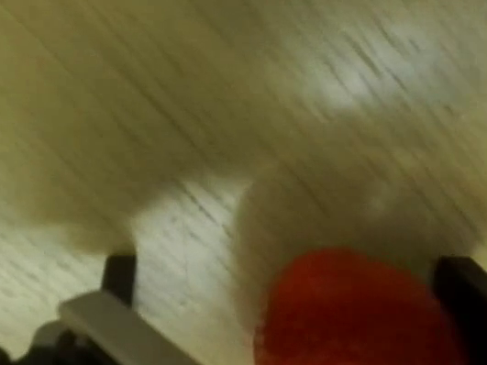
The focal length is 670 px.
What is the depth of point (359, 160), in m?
0.152
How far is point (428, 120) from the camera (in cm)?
14.9
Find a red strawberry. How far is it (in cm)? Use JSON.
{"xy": [359, 352], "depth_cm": 13.5}
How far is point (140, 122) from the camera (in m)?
0.147
